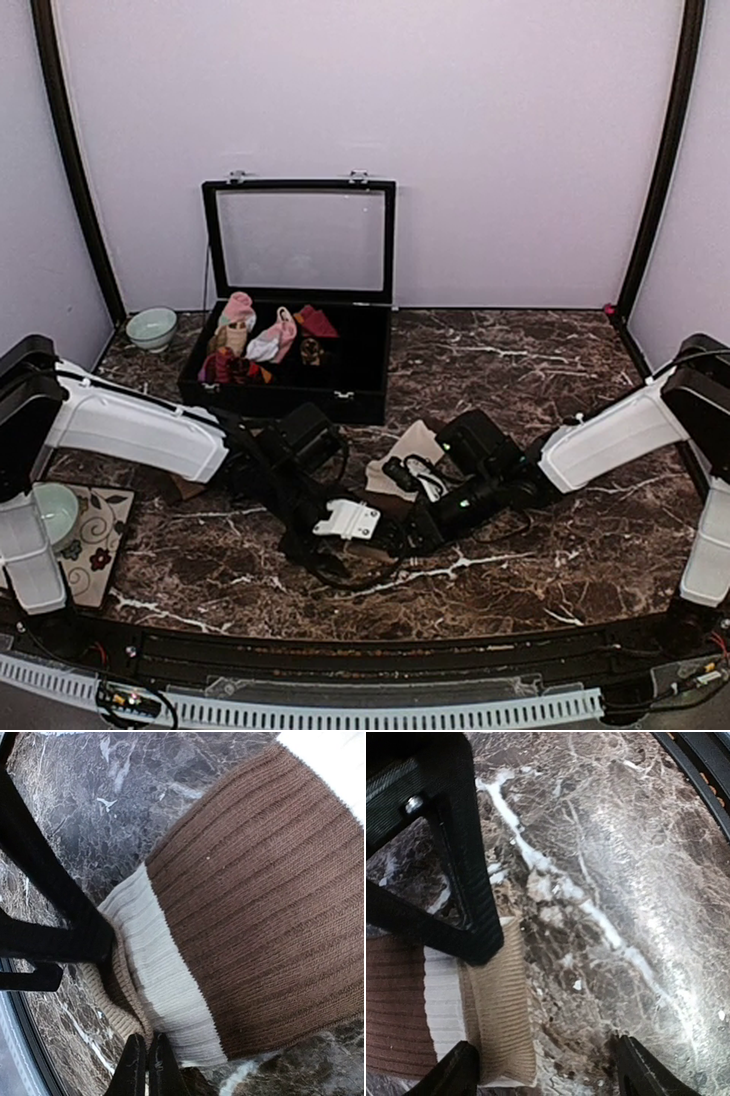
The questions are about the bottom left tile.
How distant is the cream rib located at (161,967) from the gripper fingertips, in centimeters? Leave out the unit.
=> 3.5
